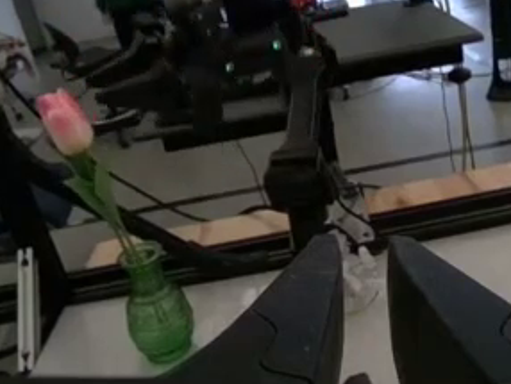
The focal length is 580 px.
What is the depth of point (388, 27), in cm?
142.0
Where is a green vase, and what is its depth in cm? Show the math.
Location: (158, 309)
Endpoints: (151, 244), (165, 362)
Apparent span = sqrt((165 - 151)**2 + (362 - 244)**2) = 119 px
Real span ~ 13.6 cm
Depth = focal length * real span / apparent span = 580 * 13.6 / 119 = 66.3 cm
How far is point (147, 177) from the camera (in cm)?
343.9
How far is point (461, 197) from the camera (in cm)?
86.2
